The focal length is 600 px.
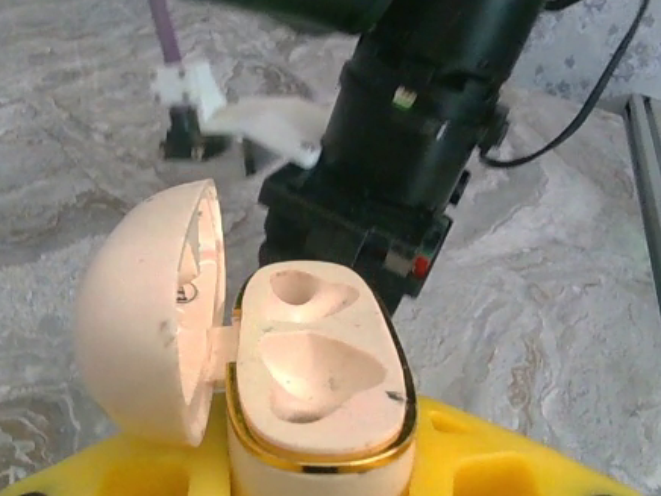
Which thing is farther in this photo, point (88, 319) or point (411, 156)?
point (411, 156)

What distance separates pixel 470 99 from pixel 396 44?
0.097 feet

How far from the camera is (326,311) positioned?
3.15 inches

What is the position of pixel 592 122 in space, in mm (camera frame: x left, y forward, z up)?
(-263, 605, 127)

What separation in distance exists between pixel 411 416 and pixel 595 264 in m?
0.402

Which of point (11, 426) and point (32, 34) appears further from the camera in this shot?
point (32, 34)

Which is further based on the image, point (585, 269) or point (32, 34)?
point (32, 34)

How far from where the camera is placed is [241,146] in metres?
0.222

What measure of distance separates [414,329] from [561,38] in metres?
0.467

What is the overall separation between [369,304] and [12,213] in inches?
12.95

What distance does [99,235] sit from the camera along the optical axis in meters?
0.345

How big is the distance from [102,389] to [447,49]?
148 mm

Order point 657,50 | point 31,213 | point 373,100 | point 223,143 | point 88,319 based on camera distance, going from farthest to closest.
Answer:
1. point 657,50
2. point 31,213
3. point 223,143
4. point 373,100
5. point 88,319

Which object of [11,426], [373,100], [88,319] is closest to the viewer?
[88,319]

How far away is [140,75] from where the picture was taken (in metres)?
0.499

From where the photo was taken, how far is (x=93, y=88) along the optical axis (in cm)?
46.8

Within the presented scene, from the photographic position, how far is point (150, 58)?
527 mm

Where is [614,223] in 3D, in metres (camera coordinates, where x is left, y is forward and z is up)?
(-0.220, 0.472, 0.019)

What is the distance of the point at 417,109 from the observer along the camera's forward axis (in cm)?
18.8

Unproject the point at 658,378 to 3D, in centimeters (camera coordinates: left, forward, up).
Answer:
(-18.7, 35.4, -7.4)

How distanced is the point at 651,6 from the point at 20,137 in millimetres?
613

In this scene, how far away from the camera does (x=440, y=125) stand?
0.623 feet

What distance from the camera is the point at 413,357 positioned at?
12.90 inches
